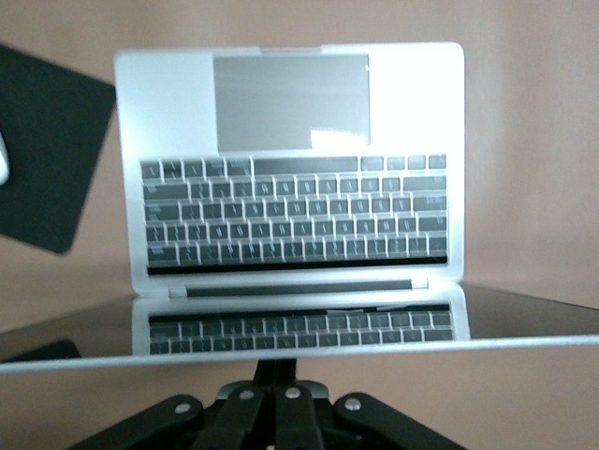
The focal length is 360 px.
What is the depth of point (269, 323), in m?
0.331
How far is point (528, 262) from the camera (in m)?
0.338
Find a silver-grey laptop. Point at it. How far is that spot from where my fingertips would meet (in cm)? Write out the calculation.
Where the fingertips would meet: pixel (279, 366), depth: about 16.4 cm
Silver-grey laptop: pixel (294, 175), depth: about 32.0 cm
Forward = object depth - fingertip depth = 32.0 - 16.4 = 15.6 cm
Right of the fingertips: about 0.3 cm
Down from the fingertips: about -10.9 cm
Total distance = sqrt(forward^2 + right^2 + down^2) = sqrt(15.6^2 + 0.3^2 + (-10.9)^2) = 19.0 cm
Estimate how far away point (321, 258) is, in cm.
32.7
